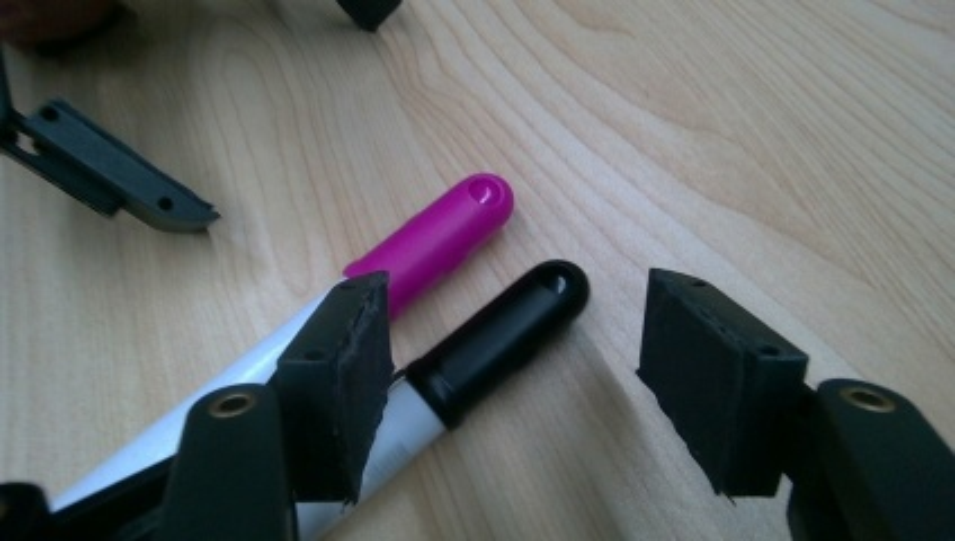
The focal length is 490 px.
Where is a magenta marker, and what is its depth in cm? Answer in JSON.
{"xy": [422, 253], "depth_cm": 11.5}
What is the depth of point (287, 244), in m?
0.135
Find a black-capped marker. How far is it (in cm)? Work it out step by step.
Pixel: (447, 382)
Opposite edges: (440, 343), (484, 398)
Size in pixels = sqrt((484 - 440)^2 + (398 - 343)^2) = 70 px
True size ≈ 1.5 cm
Distance = focal length * true size / size in pixels = 490 * 1.5 / 70 = 10.5 cm
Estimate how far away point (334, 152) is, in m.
0.150
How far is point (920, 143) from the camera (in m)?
0.146
